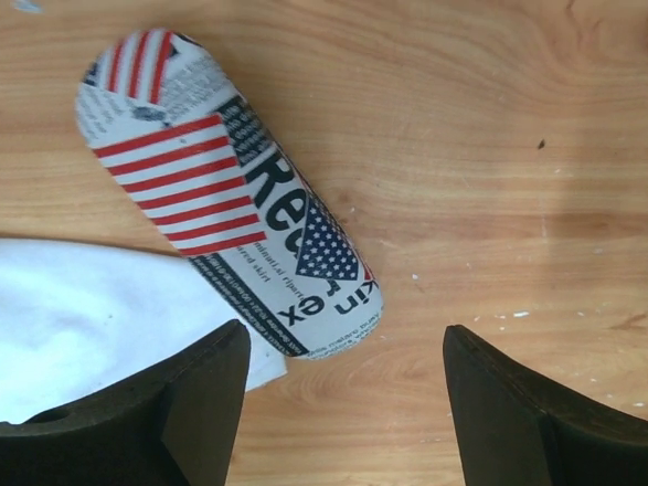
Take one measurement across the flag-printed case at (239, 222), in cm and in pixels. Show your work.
Real size ≈ 15.5 cm
Opposite edges: (119, 43), (328, 356)
Apparent size = √((328 - 119)² + (356 - 43)²) = 376 px
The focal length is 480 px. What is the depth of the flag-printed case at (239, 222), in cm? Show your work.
Distance from the camera = focal length · real size / apparent size = 480 · 15.5 / 376 = 19.8 cm
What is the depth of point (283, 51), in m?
0.20
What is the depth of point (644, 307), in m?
0.28
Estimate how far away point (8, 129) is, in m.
0.20
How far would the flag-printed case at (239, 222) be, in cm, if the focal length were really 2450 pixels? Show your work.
Distance from the camera = focal length · real size / apparent size = 2450 · 15.5 / 376 = 101.0 cm
